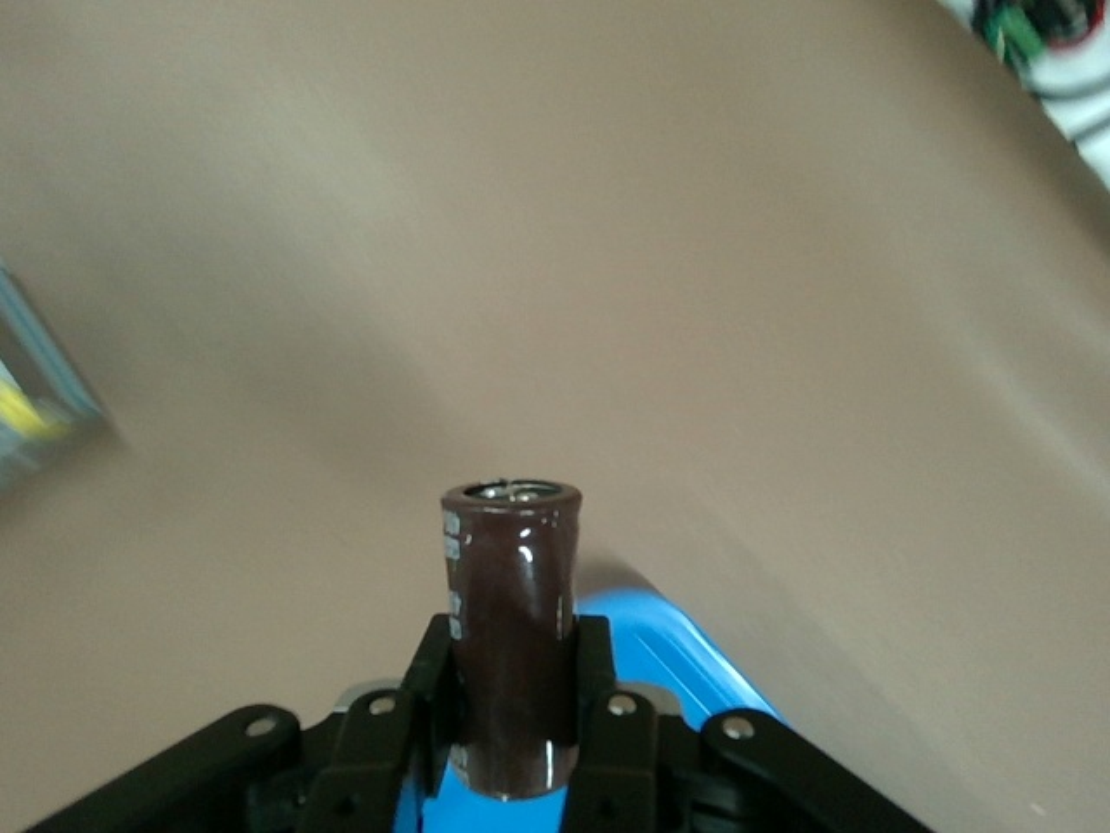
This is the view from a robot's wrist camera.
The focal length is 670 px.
What's the span of the dark brown capacitor at 512,634 along its longest direction?
(A) 6.6 centimetres
(B) 4.4 centimetres
Answer:
A
Estimate the dark brown capacitor at 512,634's real width, not how big it looks in the image.
(A) 2.6 centimetres
(B) 3.8 centimetres
Answer:
A
Guess how far the dark brown capacitor at 512,634 is from the lens.
(A) 13.4 centimetres
(B) 7.7 centimetres
(C) 23.5 centimetres
(D) 4.4 centimetres
Answer:
A
